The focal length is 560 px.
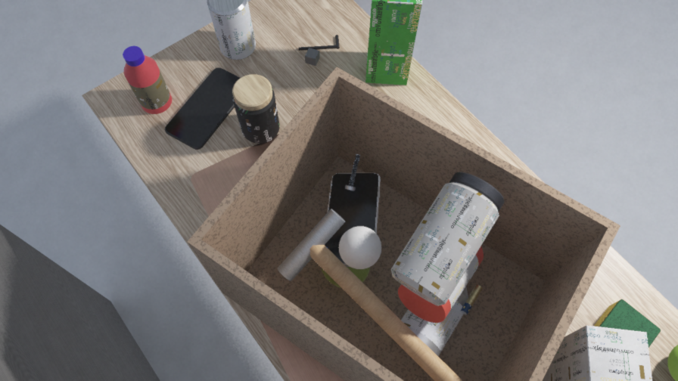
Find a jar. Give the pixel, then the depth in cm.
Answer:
(448, 237), 63.1 cm

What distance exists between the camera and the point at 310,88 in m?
1.001

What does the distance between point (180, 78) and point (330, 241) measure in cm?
44.2

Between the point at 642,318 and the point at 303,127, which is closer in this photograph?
the point at 303,127

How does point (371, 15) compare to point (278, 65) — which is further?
point (278, 65)

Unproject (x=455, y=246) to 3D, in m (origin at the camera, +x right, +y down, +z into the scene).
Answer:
(0.131, 0.063, 0.630)

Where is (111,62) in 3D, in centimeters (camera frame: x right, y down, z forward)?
(-82.7, -46.7, 204.9)

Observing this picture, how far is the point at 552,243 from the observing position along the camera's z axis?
0.752 metres

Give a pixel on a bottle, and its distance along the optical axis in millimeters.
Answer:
(146, 81), 896 millimeters

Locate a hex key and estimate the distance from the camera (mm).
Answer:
[323, 47], 1033 mm

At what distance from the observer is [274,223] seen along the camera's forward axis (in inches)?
33.01

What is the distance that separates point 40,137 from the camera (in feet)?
6.272

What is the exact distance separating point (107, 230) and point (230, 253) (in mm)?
1175

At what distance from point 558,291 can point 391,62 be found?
460 mm

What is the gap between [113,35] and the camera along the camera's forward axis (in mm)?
2101

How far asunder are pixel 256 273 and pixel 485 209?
0.373 m

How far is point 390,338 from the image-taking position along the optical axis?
0.810 m

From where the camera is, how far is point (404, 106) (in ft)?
2.370

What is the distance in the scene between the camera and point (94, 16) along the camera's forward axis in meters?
2.142

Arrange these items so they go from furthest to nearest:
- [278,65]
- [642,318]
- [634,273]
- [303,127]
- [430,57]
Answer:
[430,57], [278,65], [634,273], [642,318], [303,127]
